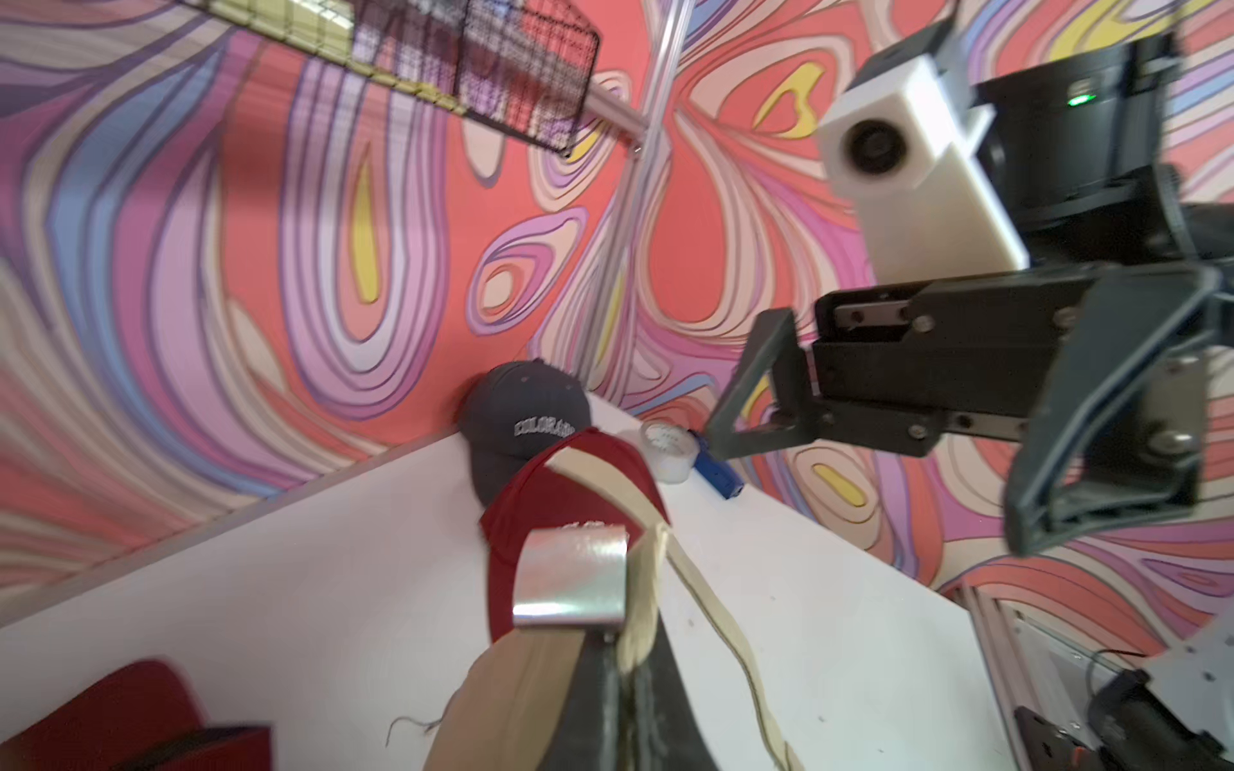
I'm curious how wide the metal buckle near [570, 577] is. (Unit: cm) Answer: 2.1
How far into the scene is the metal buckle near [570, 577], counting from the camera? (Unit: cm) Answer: 8.1
